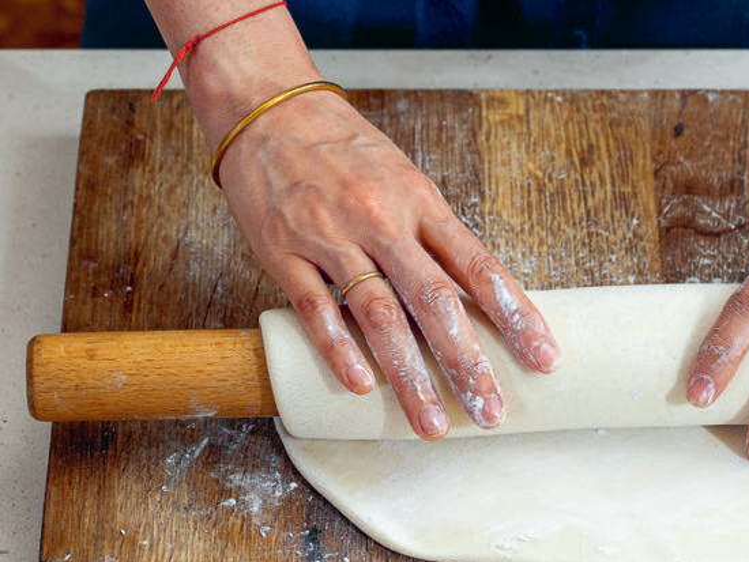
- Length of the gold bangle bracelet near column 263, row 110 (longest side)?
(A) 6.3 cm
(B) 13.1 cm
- A
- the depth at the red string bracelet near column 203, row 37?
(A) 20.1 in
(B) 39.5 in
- B
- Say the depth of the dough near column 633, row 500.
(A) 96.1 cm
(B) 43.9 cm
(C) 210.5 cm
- A
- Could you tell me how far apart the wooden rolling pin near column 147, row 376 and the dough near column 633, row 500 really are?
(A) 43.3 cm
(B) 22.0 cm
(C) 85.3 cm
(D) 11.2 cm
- B
